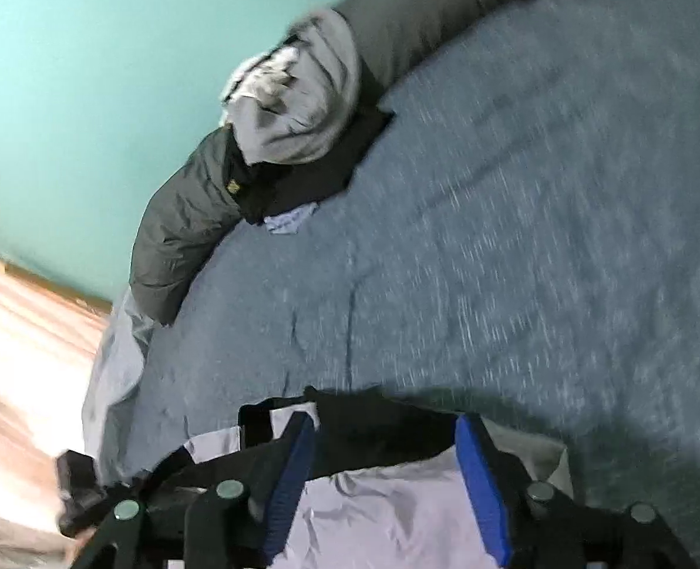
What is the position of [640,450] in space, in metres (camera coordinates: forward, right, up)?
(0.121, 0.144, -0.079)

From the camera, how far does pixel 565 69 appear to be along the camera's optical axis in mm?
278

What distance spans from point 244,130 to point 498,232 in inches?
20.63

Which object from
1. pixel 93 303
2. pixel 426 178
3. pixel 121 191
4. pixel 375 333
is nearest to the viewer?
pixel 375 333

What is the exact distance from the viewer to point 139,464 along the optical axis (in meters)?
0.779

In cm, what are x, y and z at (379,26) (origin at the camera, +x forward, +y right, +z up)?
(51.0, 3.6, 45.6)

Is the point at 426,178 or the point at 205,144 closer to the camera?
the point at 426,178

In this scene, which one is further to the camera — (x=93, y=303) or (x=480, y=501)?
(x=93, y=303)

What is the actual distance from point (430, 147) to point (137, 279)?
983mm

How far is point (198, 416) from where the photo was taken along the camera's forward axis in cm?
58.1

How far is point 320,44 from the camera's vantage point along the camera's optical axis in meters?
0.572

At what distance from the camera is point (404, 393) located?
260 mm

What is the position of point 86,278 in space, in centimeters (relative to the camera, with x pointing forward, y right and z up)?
(165.8, -151.8, 8.6)

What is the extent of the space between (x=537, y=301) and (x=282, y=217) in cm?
50.0

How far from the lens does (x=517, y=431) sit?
17.5 centimetres

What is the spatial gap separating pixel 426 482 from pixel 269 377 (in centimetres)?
29.7

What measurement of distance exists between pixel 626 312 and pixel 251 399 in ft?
1.406

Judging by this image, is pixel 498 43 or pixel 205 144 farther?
pixel 205 144

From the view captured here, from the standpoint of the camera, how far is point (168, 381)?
0.832 meters

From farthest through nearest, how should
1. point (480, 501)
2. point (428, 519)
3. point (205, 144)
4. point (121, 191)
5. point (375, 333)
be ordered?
point (121, 191) > point (205, 144) > point (375, 333) > point (428, 519) > point (480, 501)

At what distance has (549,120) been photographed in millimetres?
269

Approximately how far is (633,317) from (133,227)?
5.447ft

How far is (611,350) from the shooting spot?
0.158m
